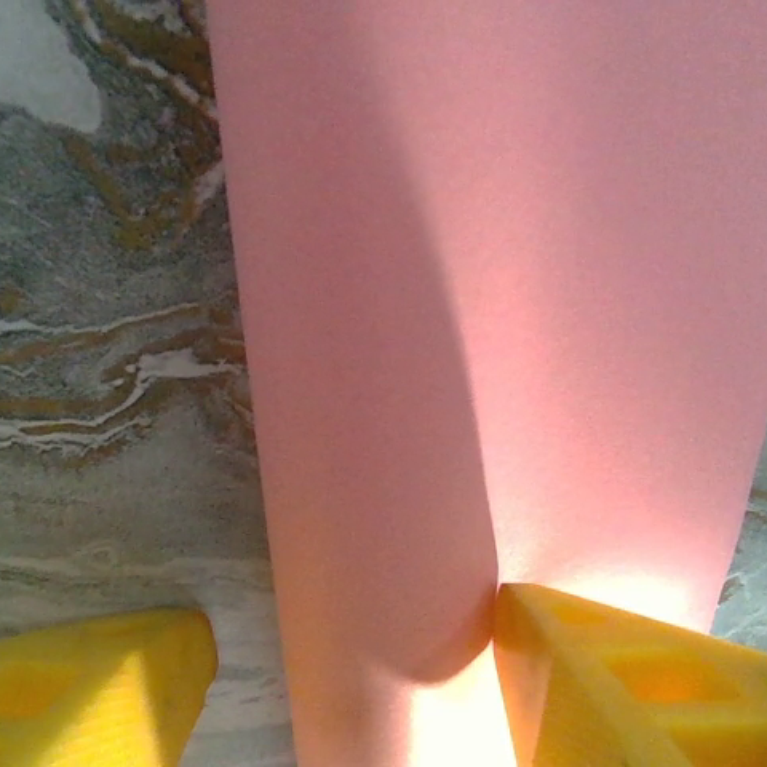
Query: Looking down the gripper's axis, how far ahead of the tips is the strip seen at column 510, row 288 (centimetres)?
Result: Something like 1.0 centimetres.
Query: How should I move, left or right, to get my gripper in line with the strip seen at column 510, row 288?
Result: Hmm, right.
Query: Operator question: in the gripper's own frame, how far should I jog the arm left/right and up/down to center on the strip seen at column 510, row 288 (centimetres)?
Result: It's 2.3 centimetres right and 4.8 centimetres up.
